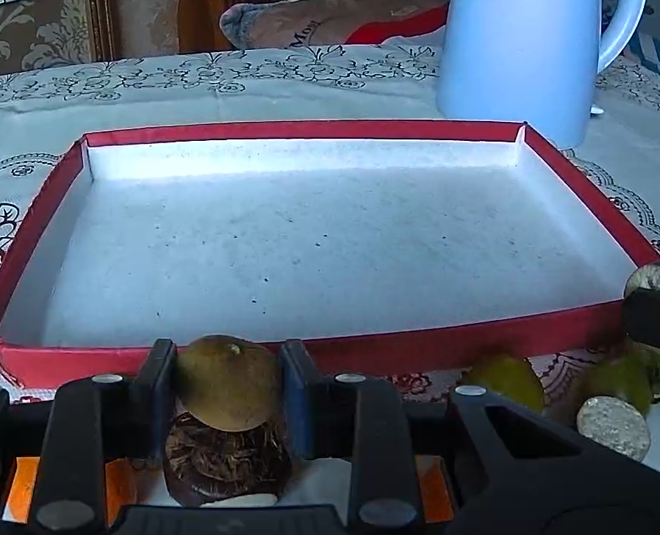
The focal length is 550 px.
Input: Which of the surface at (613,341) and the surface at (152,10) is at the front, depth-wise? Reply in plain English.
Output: The surface at (613,341) sits closer.
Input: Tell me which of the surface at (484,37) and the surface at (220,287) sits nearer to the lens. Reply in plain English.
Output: Pretty sure it's the surface at (220,287).
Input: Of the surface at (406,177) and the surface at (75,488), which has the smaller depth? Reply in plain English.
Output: The surface at (75,488) is closest.
